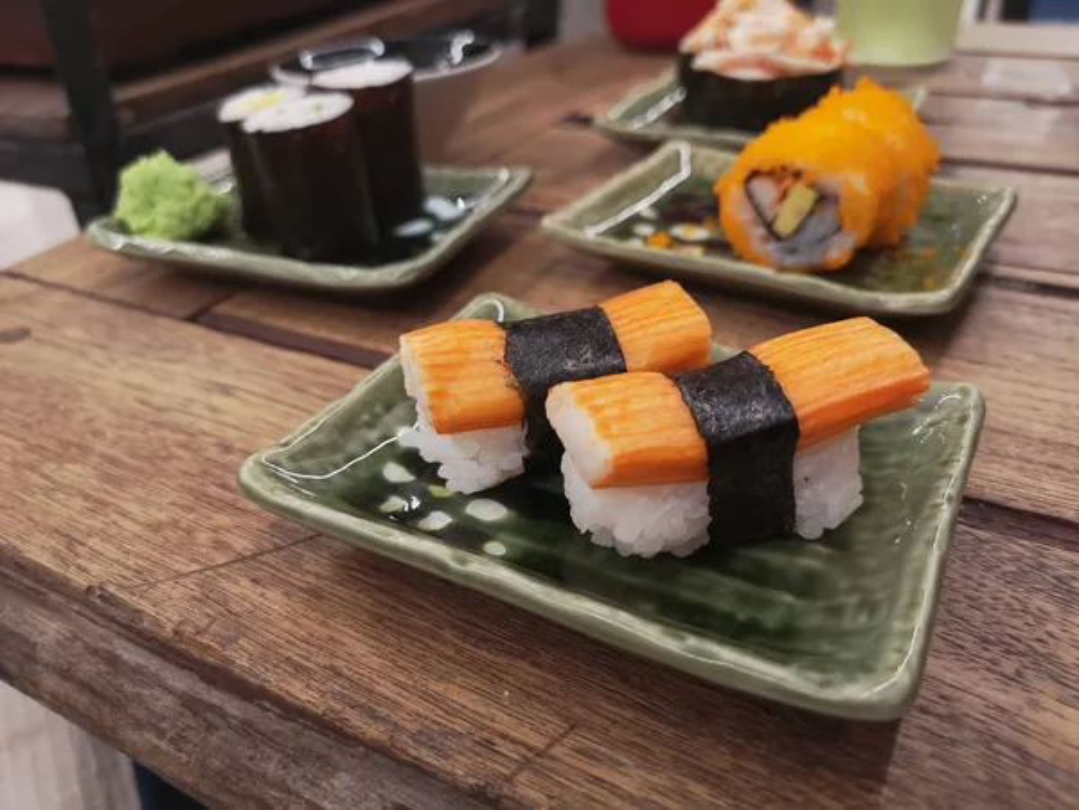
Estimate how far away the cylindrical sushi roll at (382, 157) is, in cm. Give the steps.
Endpoints: (347, 64), (418, 215)
Physical size ≈ 6.4 cm
Apparent size = √((418 - 347)² + (215 - 64)²) = 167 px
Focal length ≈ 910 px
Distance from the camera = focal length × physical size / apparent size = 910 × 6.4 / 167 = 34.9 cm
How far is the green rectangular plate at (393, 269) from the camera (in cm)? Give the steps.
Endpoints: (85, 236), (531, 169)
Physical size ≈ 16.3 cm
Apparent size = √((531 - 85)² + (236 - 169)²) = 451 px
Distance from the camera = focal length × physical size / apparent size = 910 × 16.3 / 451 = 32.9 cm
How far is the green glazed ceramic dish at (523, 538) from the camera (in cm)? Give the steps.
Endpoints: (238, 468), (929, 640)
Physical size ≈ 14.3 cm
Apparent size = √((929 - 238)² + (640 - 468)²) = 712 px
Distance from the camera = focal length × physical size / apparent size = 910 × 14.3 / 712 = 18.3 cm
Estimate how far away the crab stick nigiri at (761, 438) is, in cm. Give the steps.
Endpoints: (560, 467), (929, 383)
Physical size ≈ 7.6 cm
Apparent size = √((929 - 560)² + (467 - 383)²) = 378 px
Distance from the camera = focal length × physical size / apparent size = 910 × 7.6 / 378 = 18.3 cm
